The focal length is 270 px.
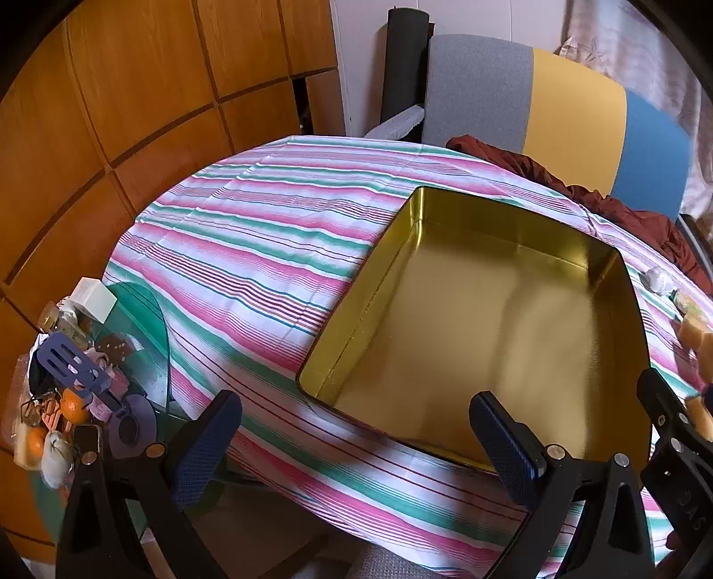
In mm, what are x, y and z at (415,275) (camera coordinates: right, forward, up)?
(64, 283, 38)

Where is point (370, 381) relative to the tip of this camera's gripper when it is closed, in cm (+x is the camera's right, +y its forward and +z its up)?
(1.3, 9.2, -2.3)

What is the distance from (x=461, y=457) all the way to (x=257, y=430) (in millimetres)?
164

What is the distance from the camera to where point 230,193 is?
454mm

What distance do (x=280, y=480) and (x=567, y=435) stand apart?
242mm

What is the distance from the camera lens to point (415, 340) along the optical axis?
0.238 m

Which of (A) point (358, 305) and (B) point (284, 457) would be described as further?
(A) point (358, 305)

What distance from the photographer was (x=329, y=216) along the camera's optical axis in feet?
1.192

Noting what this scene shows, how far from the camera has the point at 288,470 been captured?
0.180m

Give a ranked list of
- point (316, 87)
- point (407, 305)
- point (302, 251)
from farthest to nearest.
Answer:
point (316, 87) > point (302, 251) > point (407, 305)

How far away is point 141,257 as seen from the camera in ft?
1.235

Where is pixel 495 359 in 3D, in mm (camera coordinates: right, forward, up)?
(125, 218, -43)

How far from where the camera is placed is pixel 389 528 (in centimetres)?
15.0

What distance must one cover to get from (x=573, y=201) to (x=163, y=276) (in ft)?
2.412

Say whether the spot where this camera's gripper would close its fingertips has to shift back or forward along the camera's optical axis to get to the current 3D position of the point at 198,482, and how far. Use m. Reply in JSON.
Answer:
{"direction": "back", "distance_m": 0.064}

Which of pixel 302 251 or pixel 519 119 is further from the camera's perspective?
pixel 519 119

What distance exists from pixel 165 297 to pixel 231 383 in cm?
18.1

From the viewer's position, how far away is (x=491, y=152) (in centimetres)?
47.3

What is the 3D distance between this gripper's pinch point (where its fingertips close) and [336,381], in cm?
9.4

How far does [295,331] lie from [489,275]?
0.214 meters

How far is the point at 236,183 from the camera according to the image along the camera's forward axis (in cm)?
48.2

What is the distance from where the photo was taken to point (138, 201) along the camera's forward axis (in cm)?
49.4

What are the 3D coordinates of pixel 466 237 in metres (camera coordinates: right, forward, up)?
(0.140, 0.313, 0.092)

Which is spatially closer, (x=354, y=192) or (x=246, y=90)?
(x=354, y=192)

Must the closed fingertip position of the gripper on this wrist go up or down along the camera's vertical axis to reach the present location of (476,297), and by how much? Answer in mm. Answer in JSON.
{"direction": "up", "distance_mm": 49}

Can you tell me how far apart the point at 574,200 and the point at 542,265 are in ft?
0.927

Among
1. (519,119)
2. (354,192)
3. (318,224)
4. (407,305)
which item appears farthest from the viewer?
(519,119)
